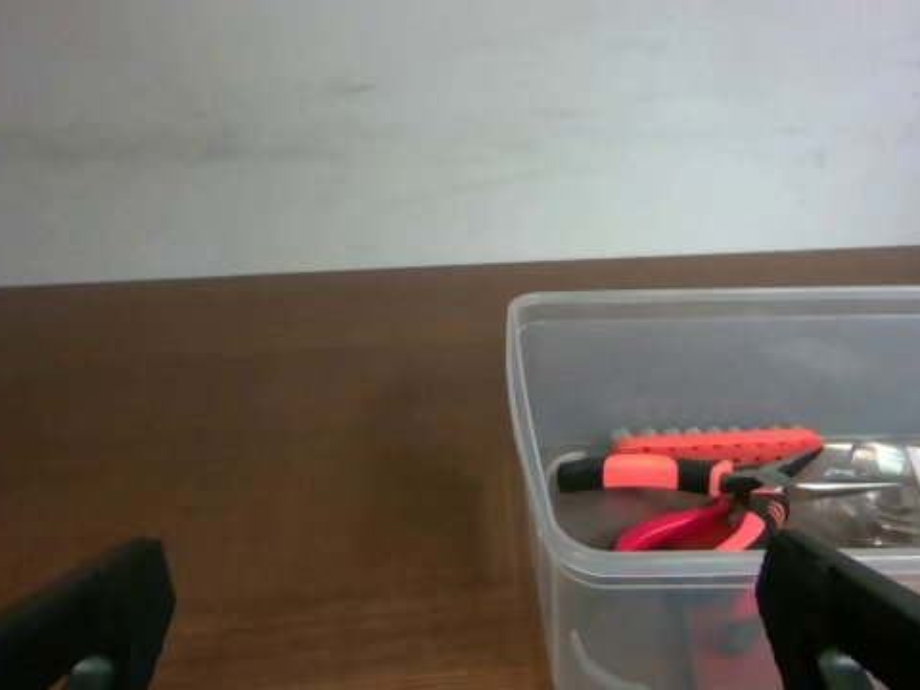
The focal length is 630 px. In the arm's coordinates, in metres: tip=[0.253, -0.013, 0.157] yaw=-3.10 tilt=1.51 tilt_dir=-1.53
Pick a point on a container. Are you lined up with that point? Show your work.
Container: at (861, 363)
Going straight down, the gripper lands: below the picture
Gap right in the picture ~ 0.227 m
Gap up in the picture ~ 0.242 m
Picture right, in the arm's axes = (cos(yaw), sin(yaw)) = (cos(-3.10), sin(-3.10)) = (-0.999, -0.042)
Picture up, in the arm's axes = (-sin(yaw), cos(yaw)) = (0.042, -0.999)
Move = gap right * picture right + gap up * picture up = 0.227 * (-0.999, -0.042) + 0.242 * (0.042, -0.999) = (-0.217, -0.251) m
Goal = tip + move = (0.253, -0.013) + (-0.217, -0.251) = (0.036, -0.264) m
Length of the move = sqrt((-0.217)**2 + (-0.251)**2) = 0.332 m
Lined up (within 0.02 m)? 0.332 >= 0.02, so no
